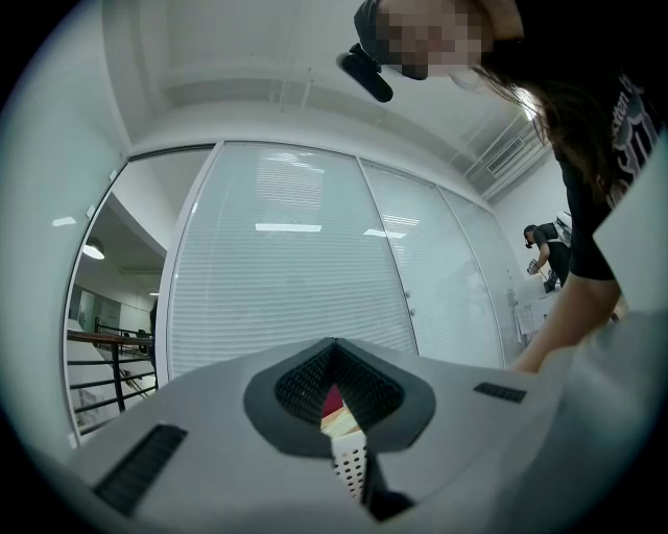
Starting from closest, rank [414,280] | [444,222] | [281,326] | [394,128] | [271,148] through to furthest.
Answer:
[281,326] < [414,280] < [271,148] < [444,222] < [394,128]

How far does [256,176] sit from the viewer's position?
808 mm

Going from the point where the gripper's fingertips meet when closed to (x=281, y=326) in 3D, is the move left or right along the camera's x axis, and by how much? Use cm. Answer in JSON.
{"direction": "left", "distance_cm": 21.0}

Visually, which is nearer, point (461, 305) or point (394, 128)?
point (461, 305)

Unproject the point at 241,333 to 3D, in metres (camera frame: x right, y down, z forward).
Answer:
(-0.345, 0.255, 0.516)

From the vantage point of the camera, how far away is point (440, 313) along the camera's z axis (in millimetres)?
816

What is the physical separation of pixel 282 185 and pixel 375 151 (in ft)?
3.776

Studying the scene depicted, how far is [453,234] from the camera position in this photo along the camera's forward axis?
123.6 cm

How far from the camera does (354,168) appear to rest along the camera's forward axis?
112.4 centimetres

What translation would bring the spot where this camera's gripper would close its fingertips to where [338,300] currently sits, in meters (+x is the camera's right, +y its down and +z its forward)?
(0.014, 0.102, 0.563)

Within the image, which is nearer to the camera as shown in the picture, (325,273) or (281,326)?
(281,326)

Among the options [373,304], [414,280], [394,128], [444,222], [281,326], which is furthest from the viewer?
[394,128]

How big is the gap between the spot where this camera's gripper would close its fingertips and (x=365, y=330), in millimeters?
605

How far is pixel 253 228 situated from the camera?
2.243 feet

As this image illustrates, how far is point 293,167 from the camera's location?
930 millimetres

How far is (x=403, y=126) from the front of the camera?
173.1 centimetres

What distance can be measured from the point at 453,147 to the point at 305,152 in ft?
8.616

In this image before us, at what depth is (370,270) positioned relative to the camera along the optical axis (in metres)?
0.783

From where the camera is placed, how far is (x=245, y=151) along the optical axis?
0.870m

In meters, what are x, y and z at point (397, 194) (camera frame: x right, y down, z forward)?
(0.514, -0.576, 1.164)

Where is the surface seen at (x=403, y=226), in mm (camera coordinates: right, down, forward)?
(477, -264, 1010)

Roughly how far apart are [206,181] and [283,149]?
1.966ft

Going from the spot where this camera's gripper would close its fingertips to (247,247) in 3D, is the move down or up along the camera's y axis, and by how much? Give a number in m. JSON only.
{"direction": "up", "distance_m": 0.131}

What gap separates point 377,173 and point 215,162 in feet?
3.995

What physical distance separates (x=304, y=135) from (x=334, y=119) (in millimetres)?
745

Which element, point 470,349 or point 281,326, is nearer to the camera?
point 281,326

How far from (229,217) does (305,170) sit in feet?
1.911
